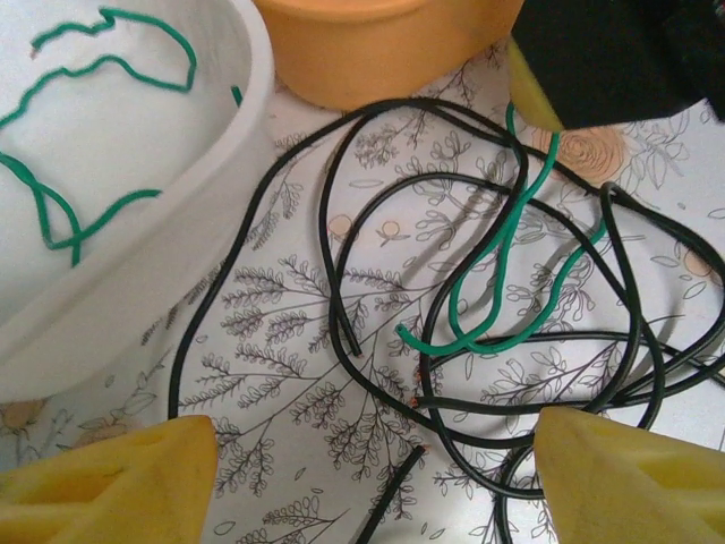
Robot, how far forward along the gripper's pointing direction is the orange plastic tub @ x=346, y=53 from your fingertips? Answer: It's 0.099 meters.
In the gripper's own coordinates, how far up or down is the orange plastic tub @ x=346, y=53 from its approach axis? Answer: Move the gripper 0.074 meters up.
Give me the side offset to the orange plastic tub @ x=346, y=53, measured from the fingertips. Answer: 0.009 meters left.
